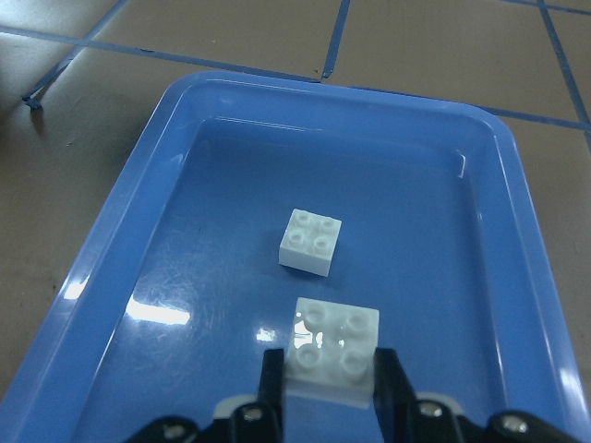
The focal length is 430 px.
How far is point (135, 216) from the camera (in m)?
0.27
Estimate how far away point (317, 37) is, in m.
0.45
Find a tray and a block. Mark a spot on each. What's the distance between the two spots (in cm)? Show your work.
Tray: pixel (175, 297), depth ≈ 25.7 cm
Block: pixel (333, 341), depth ≈ 15.4 cm
Gap across the image ≈ 8.6 cm
Depth gap = 25.7 − 15.4 = 10.3 cm
Distance = √(gap across the image² + depth gap²) = √(8.6² + 10.3²) = 13.4 cm
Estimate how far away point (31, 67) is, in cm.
38.9
